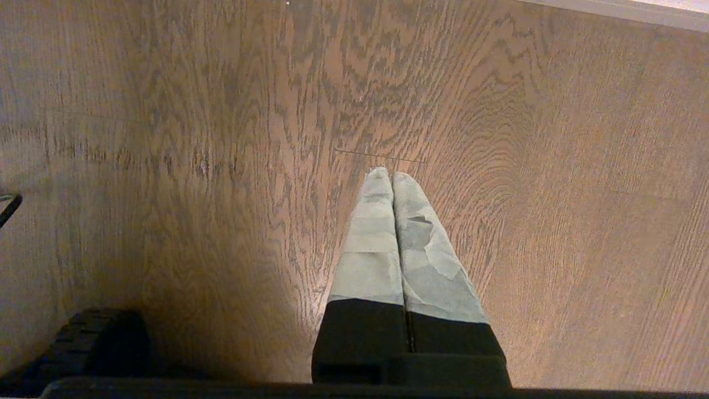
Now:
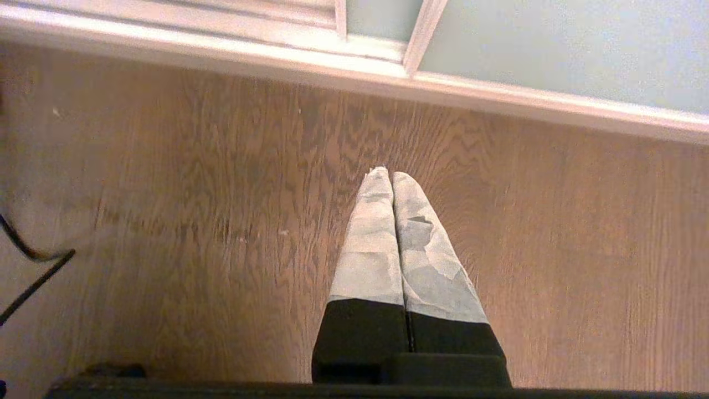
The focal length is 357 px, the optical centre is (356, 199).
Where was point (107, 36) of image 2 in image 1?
out of view
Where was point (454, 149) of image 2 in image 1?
[495, 60]
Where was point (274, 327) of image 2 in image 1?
[271, 270]
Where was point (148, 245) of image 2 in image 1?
[116, 180]
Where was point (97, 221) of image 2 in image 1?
[49, 153]
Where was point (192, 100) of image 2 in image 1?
out of view
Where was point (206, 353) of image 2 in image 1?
[200, 295]
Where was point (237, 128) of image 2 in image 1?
[205, 28]
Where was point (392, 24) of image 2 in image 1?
out of view
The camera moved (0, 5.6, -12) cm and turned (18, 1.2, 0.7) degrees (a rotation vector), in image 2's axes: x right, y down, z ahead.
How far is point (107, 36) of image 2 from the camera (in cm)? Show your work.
In image 1: out of view, so can't triangulate
Estimated depth: about 56.4 cm
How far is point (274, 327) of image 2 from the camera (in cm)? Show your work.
In image 1: (271, 270)
Lens distortion: small
Without the rotation = (271, 270) rotated by (-18, -1.2, -0.7) degrees = (254, 401)
Parallax in y = 401 - 327 = 74 px
Pixels from centre = 401 - 199 = 202 px
Depth = (focal length * move down - pixels from centre * move ahead) / parallax = (357 * 5.6 - 202 * (-12)) / 74 = (1999.2 - (-2424)) / 74 = 4423.2 / 74 = 59.8 cm
